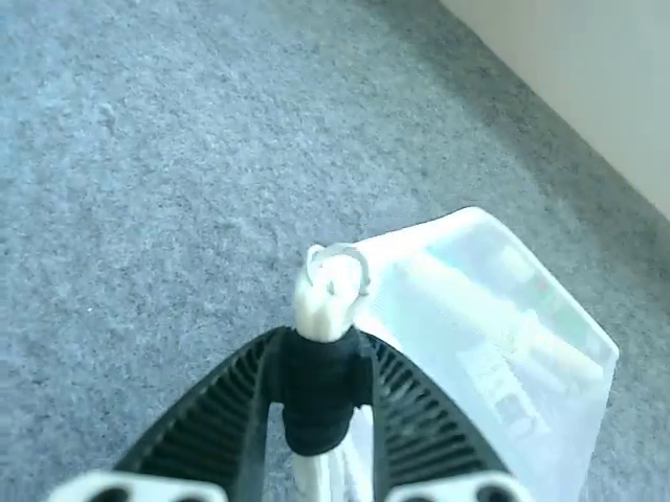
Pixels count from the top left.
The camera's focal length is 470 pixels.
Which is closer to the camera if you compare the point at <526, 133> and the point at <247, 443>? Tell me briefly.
Looks like the point at <247, 443>.
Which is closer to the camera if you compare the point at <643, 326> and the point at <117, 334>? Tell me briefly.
Looks like the point at <117, 334>.
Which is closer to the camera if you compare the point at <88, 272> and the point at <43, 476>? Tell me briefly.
Looks like the point at <43, 476>.
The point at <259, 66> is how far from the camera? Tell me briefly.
The camera is 34.9 centimetres from the point at <259, 66>.
